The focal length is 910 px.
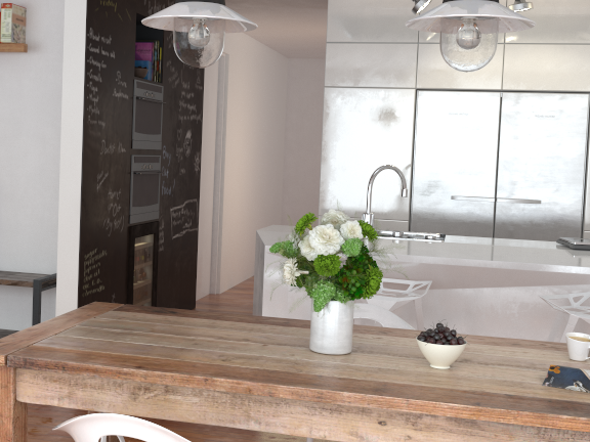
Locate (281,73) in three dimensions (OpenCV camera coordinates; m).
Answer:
(-0.17, -1.75, 10.75)

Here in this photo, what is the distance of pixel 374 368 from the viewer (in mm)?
2656

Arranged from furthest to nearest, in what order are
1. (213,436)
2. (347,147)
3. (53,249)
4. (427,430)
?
(347,147), (53,249), (213,436), (427,430)

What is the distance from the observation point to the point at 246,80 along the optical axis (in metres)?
9.07

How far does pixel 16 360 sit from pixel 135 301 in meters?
3.69

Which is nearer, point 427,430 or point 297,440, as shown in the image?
point 427,430

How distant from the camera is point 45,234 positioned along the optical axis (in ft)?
19.2

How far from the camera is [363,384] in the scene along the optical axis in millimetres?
2467

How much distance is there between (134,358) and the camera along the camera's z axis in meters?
2.60

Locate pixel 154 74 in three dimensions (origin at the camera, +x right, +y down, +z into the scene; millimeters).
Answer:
(-1004, -1049, 6403)

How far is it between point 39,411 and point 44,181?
186 centimetres

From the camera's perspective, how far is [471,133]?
630cm

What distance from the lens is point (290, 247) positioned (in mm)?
2827

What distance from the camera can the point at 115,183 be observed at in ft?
18.8

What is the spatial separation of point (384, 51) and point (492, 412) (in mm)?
4367

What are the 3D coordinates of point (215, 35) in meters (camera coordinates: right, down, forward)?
(-0.25, -0.58, 2.83)

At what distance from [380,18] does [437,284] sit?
248cm

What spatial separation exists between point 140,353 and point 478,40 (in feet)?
4.40

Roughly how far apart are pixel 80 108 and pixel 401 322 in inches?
94.0

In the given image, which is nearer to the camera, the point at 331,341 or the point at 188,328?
the point at 331,341

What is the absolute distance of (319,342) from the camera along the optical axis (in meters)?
2.81

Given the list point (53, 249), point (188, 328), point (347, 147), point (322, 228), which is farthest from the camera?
point (347, 147)

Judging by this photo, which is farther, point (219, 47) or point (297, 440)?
point (297, 440)
